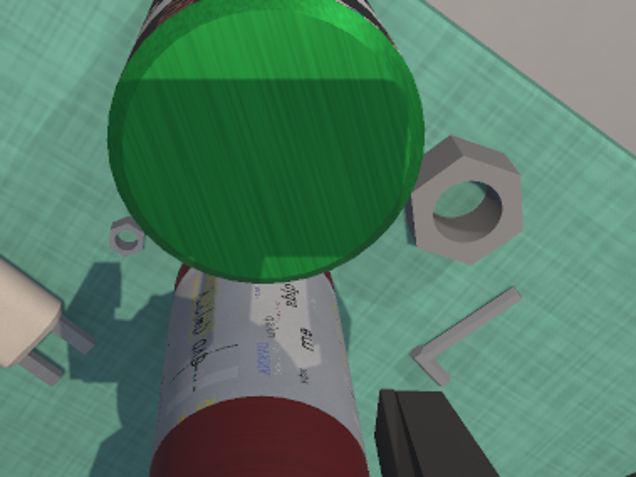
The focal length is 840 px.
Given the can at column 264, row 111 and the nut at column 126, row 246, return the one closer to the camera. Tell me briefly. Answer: The can.
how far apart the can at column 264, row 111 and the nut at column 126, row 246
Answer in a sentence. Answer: I get 150 millimeters.
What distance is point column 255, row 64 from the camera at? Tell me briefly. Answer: Roughly 180 millimeters.
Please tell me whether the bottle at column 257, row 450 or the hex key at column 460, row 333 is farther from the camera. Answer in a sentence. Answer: It's the hex key.
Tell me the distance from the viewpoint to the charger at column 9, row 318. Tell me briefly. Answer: 312 millimeters from the camera.
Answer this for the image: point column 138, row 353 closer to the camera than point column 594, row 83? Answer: yes
